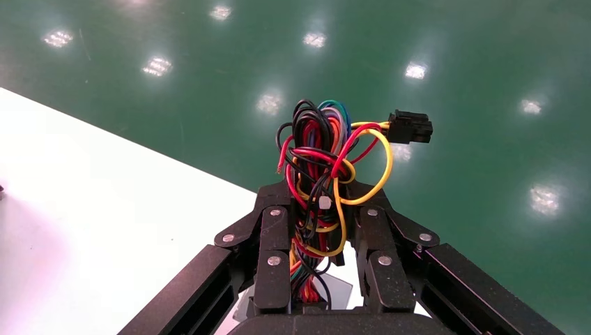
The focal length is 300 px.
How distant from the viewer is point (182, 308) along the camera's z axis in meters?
0.07

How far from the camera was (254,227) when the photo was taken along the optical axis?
10.4 centimetres

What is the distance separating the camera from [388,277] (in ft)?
0.26

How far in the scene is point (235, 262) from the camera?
0.09 metres

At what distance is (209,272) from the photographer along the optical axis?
0.270ft

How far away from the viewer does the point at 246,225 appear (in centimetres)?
10.5

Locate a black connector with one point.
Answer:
(410, 128)
